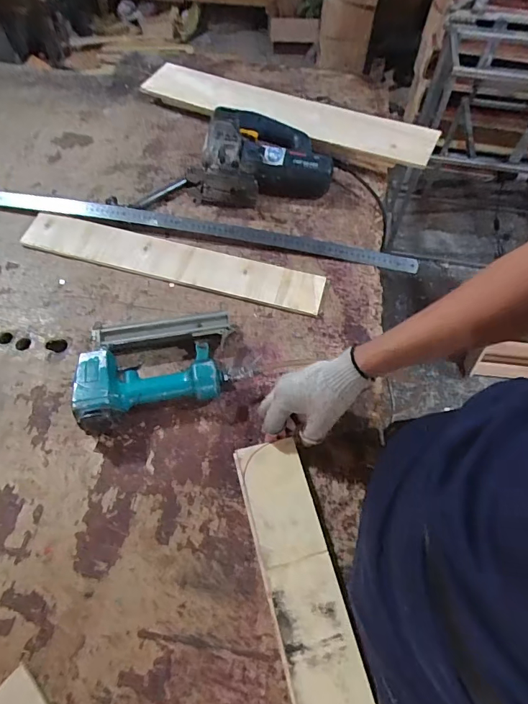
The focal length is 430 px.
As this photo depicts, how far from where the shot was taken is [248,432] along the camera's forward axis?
609 millimetres

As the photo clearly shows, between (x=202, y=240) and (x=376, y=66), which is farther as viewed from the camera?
(x=376, y=66)

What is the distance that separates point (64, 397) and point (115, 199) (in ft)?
1.298

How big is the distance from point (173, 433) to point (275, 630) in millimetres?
271

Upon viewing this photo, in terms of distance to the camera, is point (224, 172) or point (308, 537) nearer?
point (308, 537)

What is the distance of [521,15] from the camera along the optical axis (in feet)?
4.057

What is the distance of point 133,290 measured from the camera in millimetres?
729

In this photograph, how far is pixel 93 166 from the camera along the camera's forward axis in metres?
0.877

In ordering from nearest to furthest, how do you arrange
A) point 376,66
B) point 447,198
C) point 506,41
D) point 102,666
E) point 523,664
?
1. point 523,664
2. point 102,666
3. point 506,41
4. point 447,198
5. point 376,66

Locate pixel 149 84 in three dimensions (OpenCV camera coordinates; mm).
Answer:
(-256, -597, 964)

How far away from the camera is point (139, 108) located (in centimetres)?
95.7

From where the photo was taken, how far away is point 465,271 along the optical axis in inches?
64.63

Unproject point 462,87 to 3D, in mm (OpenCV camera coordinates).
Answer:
(682, -907, 1484)

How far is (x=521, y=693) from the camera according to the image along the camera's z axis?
25.6 cm

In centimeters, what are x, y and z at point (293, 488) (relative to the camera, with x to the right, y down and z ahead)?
(3.9, 17.6, 56.2)

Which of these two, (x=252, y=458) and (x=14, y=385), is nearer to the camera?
(x=252, y=458)

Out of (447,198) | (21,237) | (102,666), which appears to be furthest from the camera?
(447,198)

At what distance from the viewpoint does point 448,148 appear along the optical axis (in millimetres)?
1779

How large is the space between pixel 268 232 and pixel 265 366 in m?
0.256

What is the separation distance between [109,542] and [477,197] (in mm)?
1891

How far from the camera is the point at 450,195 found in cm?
182.4

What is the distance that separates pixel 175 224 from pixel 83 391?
35.3cm

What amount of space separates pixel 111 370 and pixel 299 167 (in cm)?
48.8
